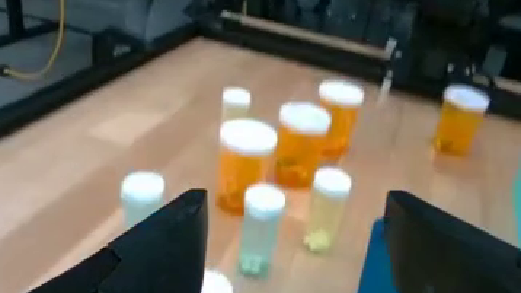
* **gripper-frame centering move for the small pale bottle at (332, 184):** right by 42mm, then down by 88mm
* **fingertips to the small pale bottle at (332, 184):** 218mm
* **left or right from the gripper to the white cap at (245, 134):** left
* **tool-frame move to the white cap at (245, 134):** left by 18mm, then down by 69mm, then forward by 241mm
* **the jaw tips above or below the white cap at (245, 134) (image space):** below
